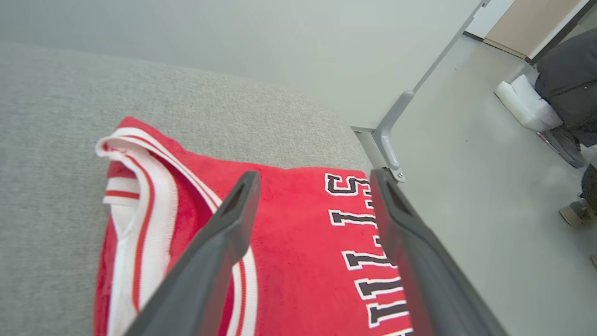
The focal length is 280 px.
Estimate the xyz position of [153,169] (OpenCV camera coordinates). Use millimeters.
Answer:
(-79, 1, 152)

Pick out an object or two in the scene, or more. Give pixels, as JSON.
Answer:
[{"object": "dark jacket", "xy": [596, 78]}]

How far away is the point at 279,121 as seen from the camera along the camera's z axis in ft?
0.924

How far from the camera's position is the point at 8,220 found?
0.478 ft

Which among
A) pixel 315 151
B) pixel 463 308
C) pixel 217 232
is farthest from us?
pixel 315 151

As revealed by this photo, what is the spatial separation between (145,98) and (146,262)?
0.154 meters

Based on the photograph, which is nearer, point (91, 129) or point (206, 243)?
point (206, 243)

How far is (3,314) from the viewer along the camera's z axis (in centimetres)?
12.3

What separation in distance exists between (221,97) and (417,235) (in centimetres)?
23.9

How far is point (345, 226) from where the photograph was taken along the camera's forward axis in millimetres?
195

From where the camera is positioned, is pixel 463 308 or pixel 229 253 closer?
pixel 463 308

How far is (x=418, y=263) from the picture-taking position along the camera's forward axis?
71 millimetres

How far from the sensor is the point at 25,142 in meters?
0.175

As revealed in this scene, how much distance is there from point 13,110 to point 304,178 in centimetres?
20.8

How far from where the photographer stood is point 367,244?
192 mm

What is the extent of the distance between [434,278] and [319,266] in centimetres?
11.2

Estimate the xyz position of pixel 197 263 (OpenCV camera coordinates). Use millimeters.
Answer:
(-25, 24, 70)

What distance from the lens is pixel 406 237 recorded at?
7.7 centimetres
